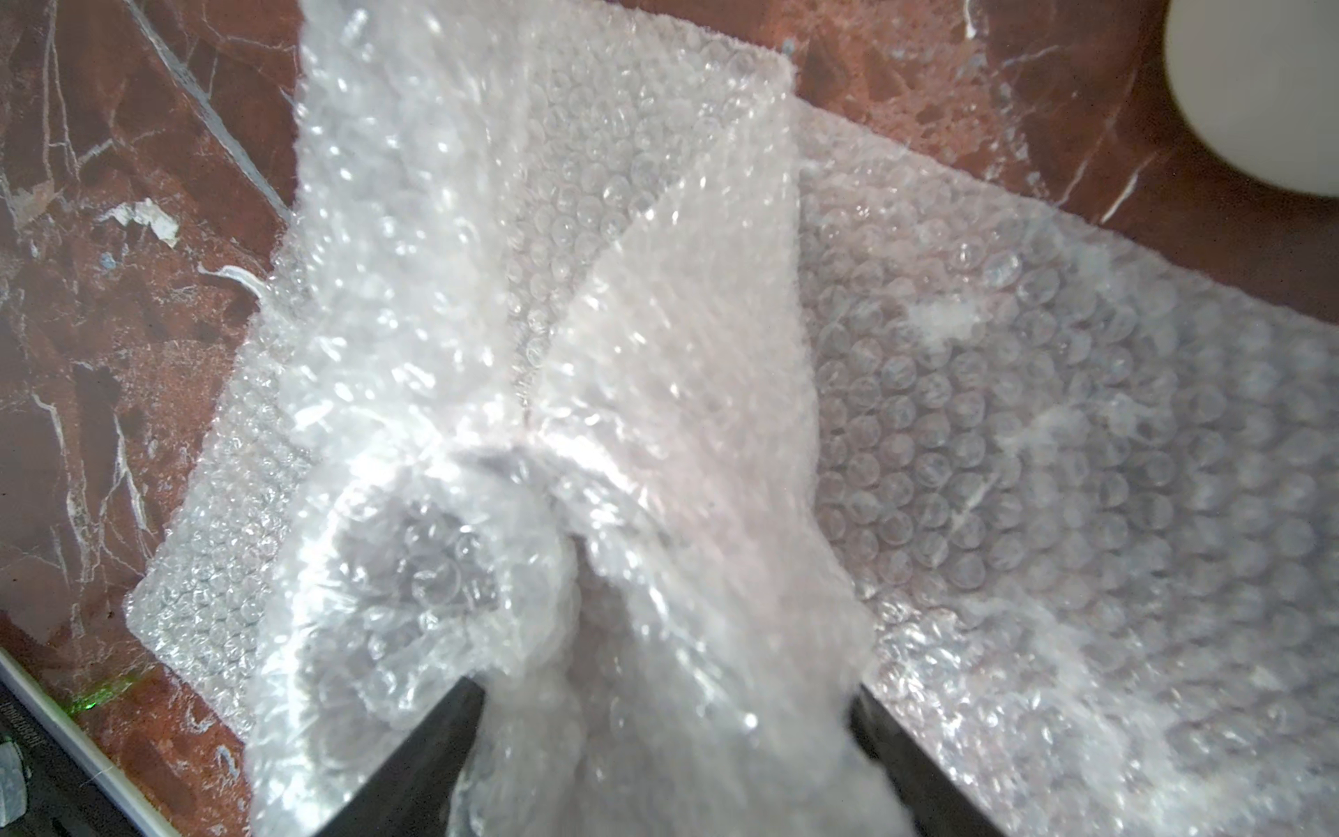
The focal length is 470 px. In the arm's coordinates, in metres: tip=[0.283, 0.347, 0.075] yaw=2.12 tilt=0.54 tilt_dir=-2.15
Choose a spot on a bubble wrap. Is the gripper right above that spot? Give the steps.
Bubble wrap: pixel (1067, 423)
Spot straight below the gripper: (704, 587)
Gap right in the image ≈ 0.102 m
Gap up in the image ≈ 0.051 m
Image right, in the arm's axes = (cos(yaw), sin(yaw)) = (cos(2.12), sin(2.12)) = (-0.522, 0.853)
Image up, in the arm's axes = (-sin(yaw), cos(yaw)) = (-0.853, -0.522)
Move = gap right * image right + gap up * image up = 0.102 * (-0.522, 0.853) + 0.051 * (-0.853, -0.522) = (-0.097, 0.060) m
Target = tip + move = (0.283, 0.347) + (-0.097, 0.060) = (0.186, 0.407) m
Distance to move = sqrt((-0.097)^2 + 0.060^2) = 0.114 m
Lined up (within 0.02 m)? 0.114 >= 0.02, so no
